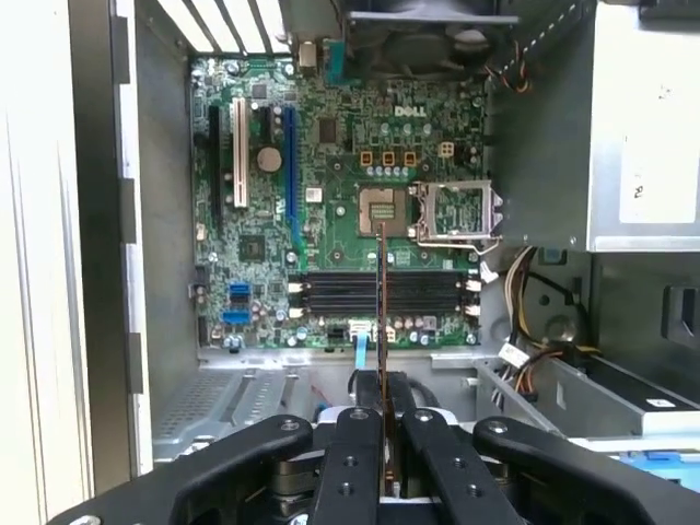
Which is further off, the surface at (290, 73) or the surface at (584, 67)? Format: JSON
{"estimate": "surface at (290, 73)"}

What's the depth to the surface at (102, 298)? Report lengths in cm. Format: JSON
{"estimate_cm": 21.0}

I'm checking: the surface at (499, 67) further than 50 centimeters from the camera? Format: JSON
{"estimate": false}

Which is closer: the surface at (664, 175), the surface at (45, 152)? Format: JSON
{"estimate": "surface at (664, 175)"}

depth from camera for the surface at (643, 198)
Report lengths in cm. Format: JSON
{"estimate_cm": 23.3}

